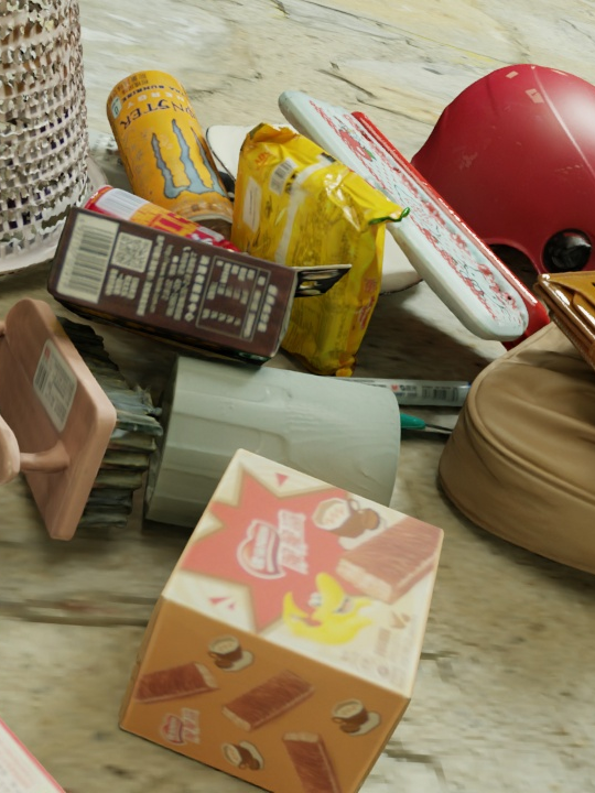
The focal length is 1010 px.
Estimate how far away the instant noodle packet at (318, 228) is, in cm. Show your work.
Endpoints: (310, 139), (310, 371)
Physical span ≈ 13.6 cm
Span in pixels = 371 - 139 = 232 px
Depth = focal length · physical span / span in pixels = 1010 · 13.6 / 232 = 59.2 cm
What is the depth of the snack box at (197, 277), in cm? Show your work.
Endpoints: (63, 228), (331, 287)
Physical span ≈ 13.4 cm
Span in pixels = √((331 - 63)² + (287 - 228)²) = 274 px
Depth = focal length · physical span / span in pixels = 1010 · 13.4 / 274 = 49.4 cm
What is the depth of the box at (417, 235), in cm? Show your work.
Endpoints: (299, 91), (525, 339)
Physical span ≈ 21.4 cm
Span in pixels = √((525 - 299)² + (339 - 91)²) = 336 px
Depth = focal length · physical span / span in pixels = 1010 · 21.4 / 336 = 64.3 cm
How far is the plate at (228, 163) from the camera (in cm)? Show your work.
Endpoints: (206, 129), (413, 285)
Physical span ≈ 18.1 cm
Span in pixels = √((413 - 206)² + (285 - 129)²) = 259 px
Depth = focal length · physical span / span in pixels = 1010 · 18.1 / 259 = 70.6 cm
